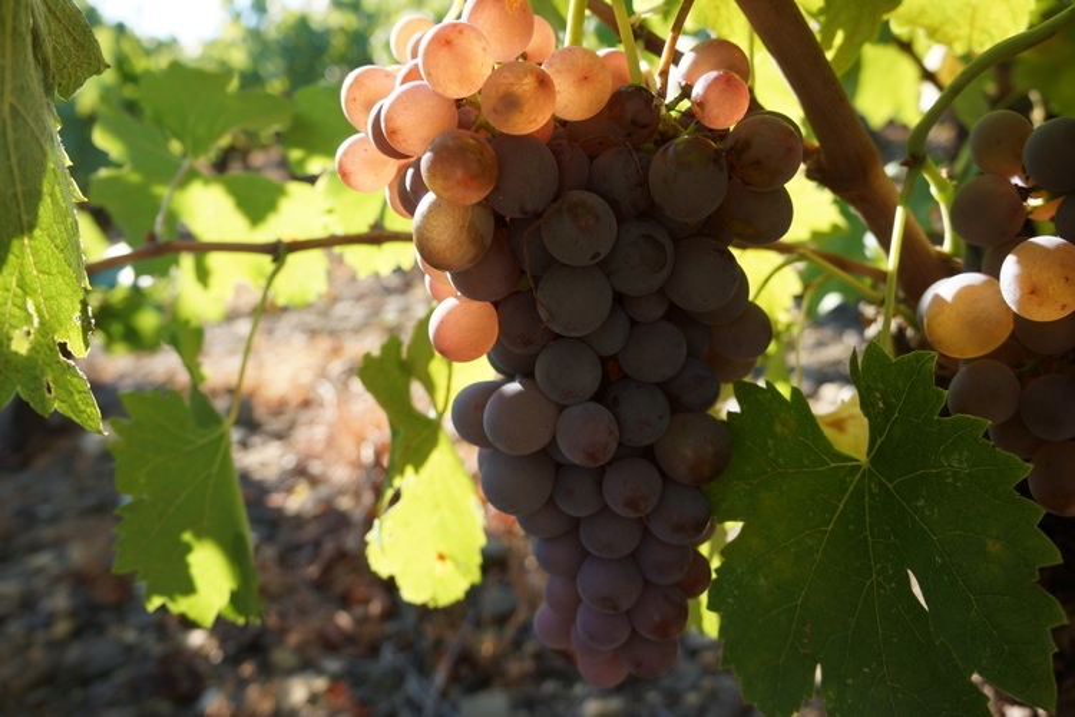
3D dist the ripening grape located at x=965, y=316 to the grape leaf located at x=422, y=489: 13.1 cm
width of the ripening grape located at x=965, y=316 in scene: 1.5 cm
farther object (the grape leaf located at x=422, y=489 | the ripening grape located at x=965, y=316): The grape leaf
